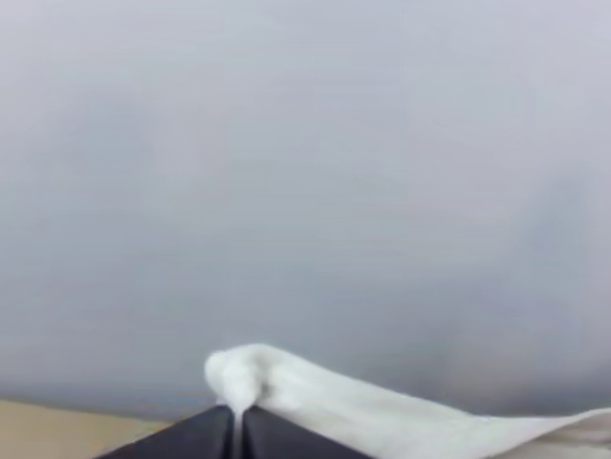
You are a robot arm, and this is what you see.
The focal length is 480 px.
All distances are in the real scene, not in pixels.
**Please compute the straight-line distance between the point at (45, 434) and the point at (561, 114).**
Roughly 0.563 meters.

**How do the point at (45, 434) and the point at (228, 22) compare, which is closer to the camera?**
The point at (228, 22).

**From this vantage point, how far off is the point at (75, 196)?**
Roughly 0.328 meters.

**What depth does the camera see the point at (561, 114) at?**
Roughly 0.363 meters.

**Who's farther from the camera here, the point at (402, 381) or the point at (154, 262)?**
The point at (402, 381).

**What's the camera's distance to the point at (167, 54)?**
Roughly 0.289 meters.

